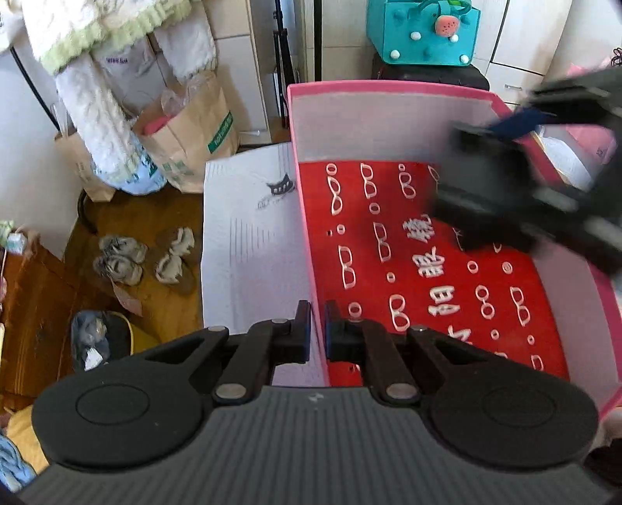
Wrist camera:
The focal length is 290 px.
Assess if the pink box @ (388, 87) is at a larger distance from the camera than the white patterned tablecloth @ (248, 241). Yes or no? No
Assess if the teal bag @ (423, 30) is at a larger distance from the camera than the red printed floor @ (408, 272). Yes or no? Yes
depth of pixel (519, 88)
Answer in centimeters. 88.8 centimeters
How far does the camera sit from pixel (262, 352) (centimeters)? 7.8 centimeters
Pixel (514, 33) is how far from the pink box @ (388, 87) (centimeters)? 103.4 centimeters
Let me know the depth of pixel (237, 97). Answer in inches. 39.8 inches
